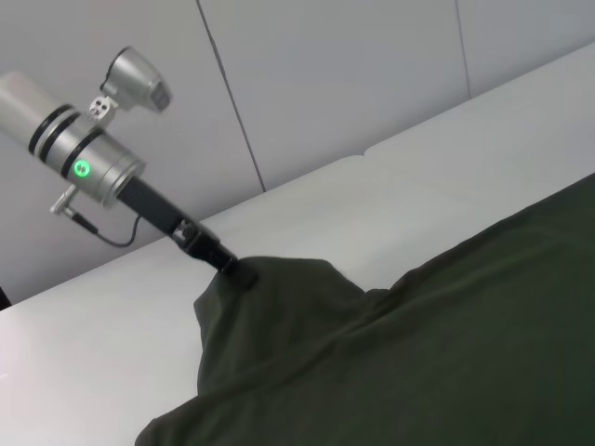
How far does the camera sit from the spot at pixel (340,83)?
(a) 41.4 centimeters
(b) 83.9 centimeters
(b) 83.9 centimeters
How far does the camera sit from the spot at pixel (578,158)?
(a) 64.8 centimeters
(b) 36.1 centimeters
(a) 64.8 centimeters
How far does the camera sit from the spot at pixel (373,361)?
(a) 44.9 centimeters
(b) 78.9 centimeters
(a) 44.9 centimeters
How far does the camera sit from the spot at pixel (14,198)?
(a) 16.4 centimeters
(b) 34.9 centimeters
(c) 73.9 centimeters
(c) 73.9 centimeters
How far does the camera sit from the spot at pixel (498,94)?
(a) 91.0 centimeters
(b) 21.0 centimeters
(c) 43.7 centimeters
(a) 91.0 centimeters
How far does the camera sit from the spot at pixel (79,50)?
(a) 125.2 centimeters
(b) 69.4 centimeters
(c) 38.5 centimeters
(b) 69.4 centimeters
